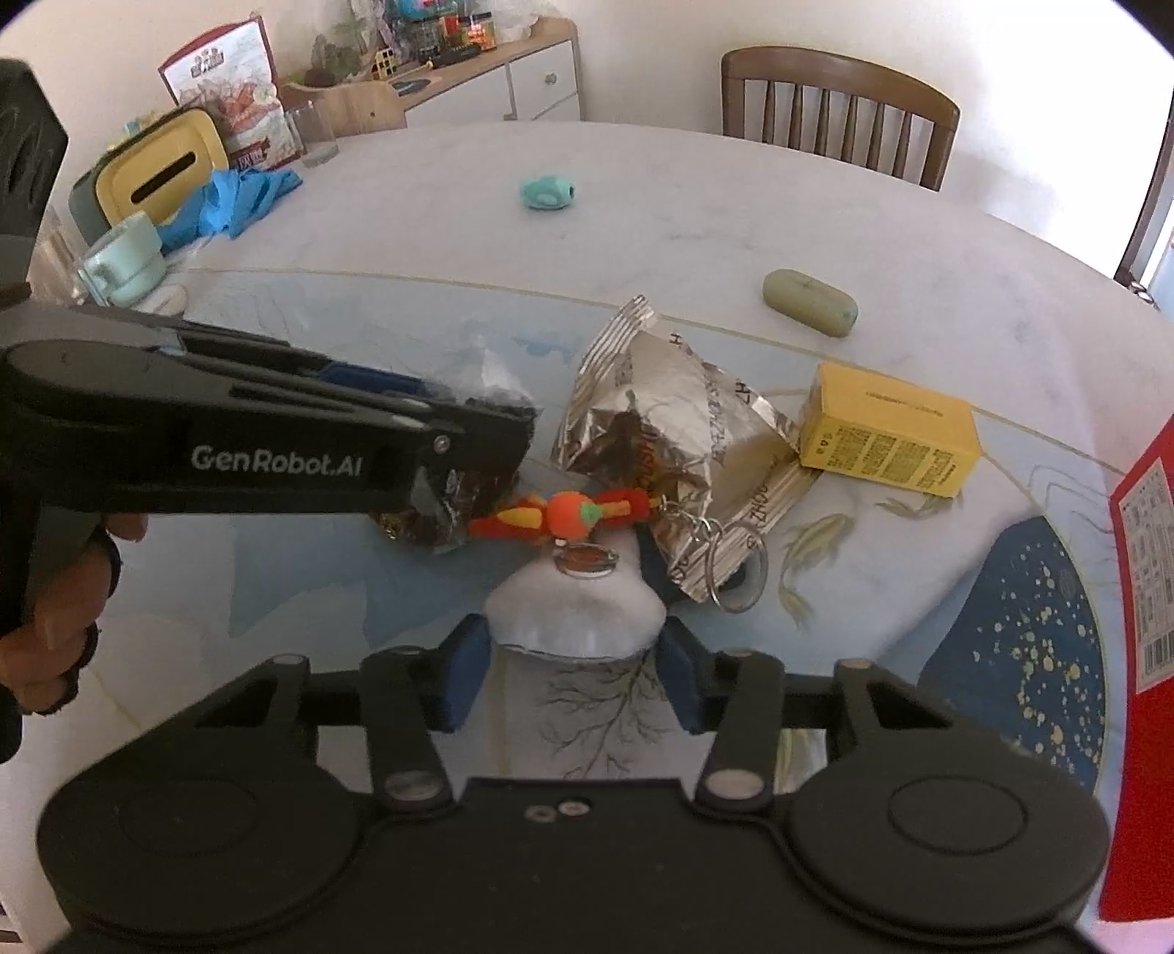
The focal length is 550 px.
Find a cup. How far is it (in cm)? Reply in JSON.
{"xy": [312, 130], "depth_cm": 48.7}
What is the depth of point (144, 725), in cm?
16.3
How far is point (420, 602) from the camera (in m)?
0.189
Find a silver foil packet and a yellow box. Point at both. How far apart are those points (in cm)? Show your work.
Silver foil packet: at (658, 419), depth ≈ 16.9 cm
Yellow box: at (870, 425), depth ≈ 17.5 cm
Offset across the image ≈ 8.0 cm
Depth offset = 17.5 − 16.9 = 0.6 cm
Distance = √(offset across the image² + depth offset²) = √(8.0² + 0.6²) = 8.0 cm
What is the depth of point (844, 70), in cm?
65.4
